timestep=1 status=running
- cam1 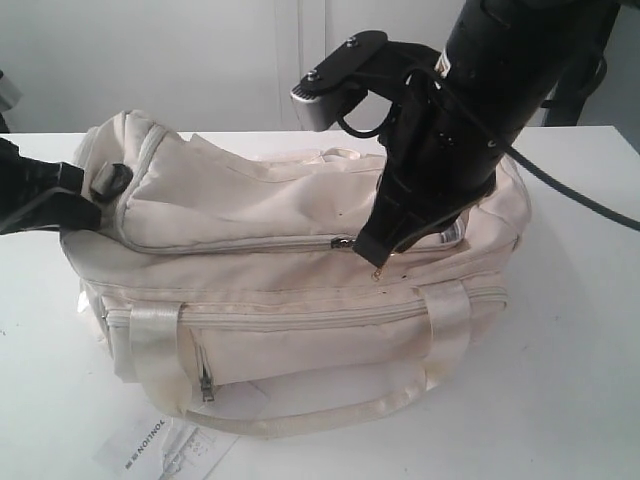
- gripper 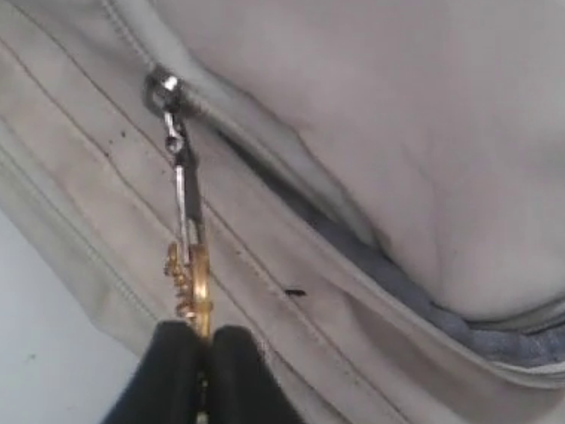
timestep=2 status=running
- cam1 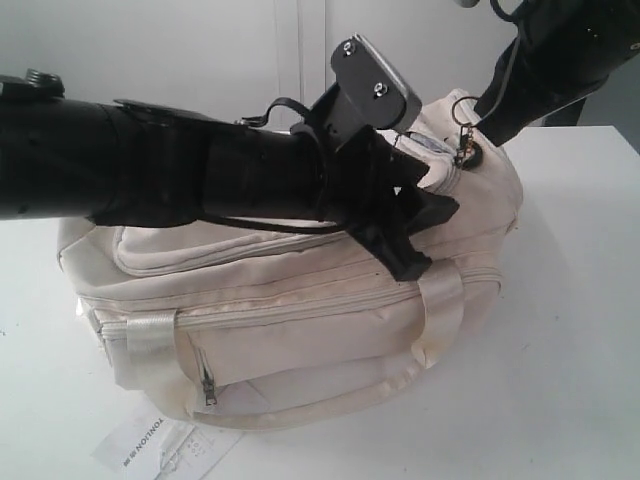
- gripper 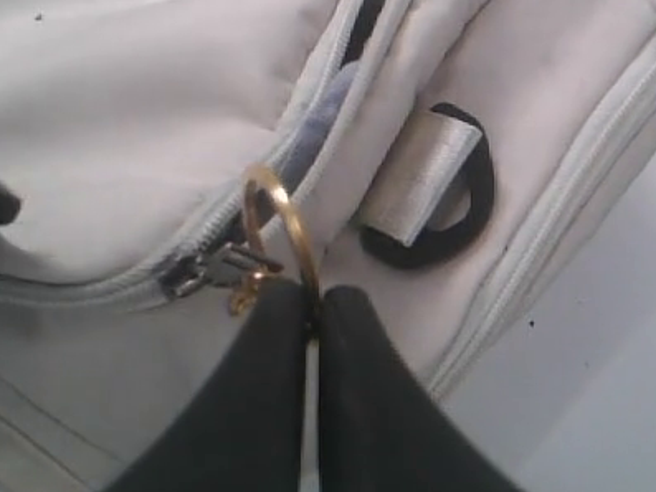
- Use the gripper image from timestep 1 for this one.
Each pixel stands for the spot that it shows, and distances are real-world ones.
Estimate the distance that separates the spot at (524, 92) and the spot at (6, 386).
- As the crow flies, the spot at (524, 92) to the spot at (6, 386) is 0.244 metres.
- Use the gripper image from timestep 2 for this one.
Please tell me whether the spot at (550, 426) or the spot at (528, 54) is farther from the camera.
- Between the spot at (528, 54) and the spot at (550, 426), the one that lies farther from the camera is the spot at (550, 426).
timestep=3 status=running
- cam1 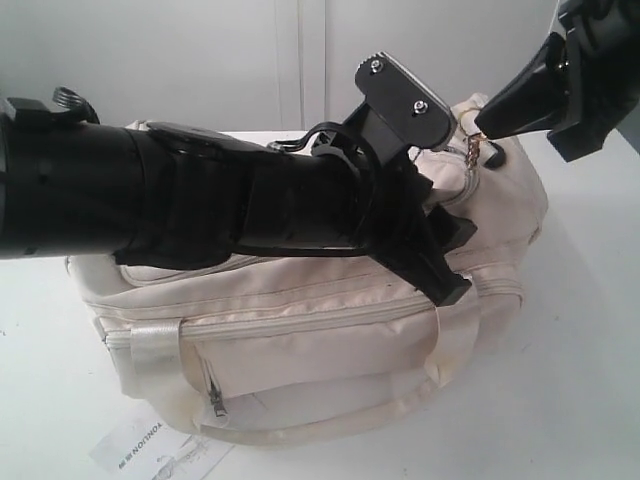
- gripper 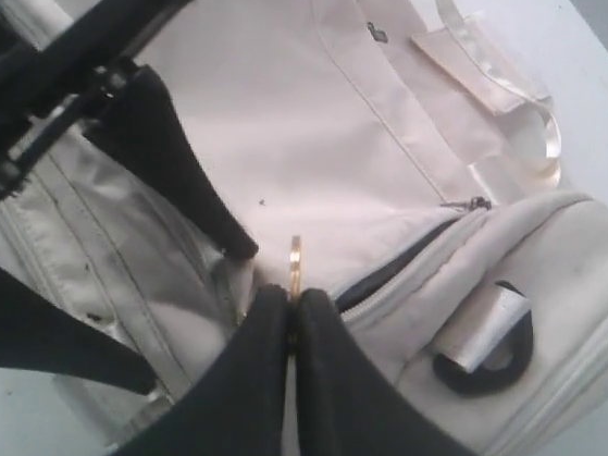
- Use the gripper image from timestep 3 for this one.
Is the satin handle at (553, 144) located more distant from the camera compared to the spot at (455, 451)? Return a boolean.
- true
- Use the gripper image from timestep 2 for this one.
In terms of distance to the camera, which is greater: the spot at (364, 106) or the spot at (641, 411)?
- Ranking the spot at (364, 106) and the spot at (641, 411) by depth, the farther comes out as the spot at (641, 411).
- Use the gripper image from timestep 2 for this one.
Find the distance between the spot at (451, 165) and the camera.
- The camera depth at the spot at (451, 165) is 0.216 metres.
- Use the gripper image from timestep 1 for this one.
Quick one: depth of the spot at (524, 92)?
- The z-distance from the camera to the spot at (524, 92) is 0.222 metres.
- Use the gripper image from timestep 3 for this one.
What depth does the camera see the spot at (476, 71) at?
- The spot at (476, 71) is at a depth of 0.480 metres.
